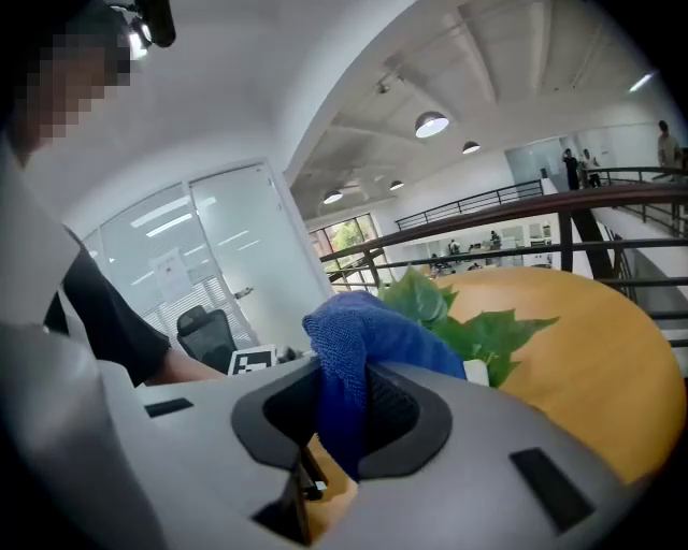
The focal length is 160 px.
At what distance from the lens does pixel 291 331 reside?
1833 mm

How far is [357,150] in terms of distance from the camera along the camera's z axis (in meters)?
3.953

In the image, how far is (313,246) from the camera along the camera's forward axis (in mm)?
1902

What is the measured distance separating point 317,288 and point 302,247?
53.0cm

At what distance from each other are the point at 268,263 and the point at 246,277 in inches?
10.92

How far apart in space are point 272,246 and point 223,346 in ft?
3.682

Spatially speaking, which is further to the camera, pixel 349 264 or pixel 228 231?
pixel 349 264

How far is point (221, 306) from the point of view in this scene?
4.605 ft

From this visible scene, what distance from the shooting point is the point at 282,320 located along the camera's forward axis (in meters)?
1.777

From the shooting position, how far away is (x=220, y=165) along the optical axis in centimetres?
132.3

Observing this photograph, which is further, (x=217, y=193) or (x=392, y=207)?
(x=392, y=207)

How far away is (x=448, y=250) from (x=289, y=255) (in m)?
8.301

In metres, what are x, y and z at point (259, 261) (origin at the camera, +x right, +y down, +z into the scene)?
(-0.933, -0.161, 1.646)

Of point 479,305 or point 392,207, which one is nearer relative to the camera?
point 479,305

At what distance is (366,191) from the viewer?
4.503 metres

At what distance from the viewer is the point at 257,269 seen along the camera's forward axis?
1638 mm

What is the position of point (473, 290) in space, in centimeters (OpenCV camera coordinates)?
(49.0, 5.4, 52.4)

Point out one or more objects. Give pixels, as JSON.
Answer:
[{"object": "bunched cloth", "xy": [355, 345]}]
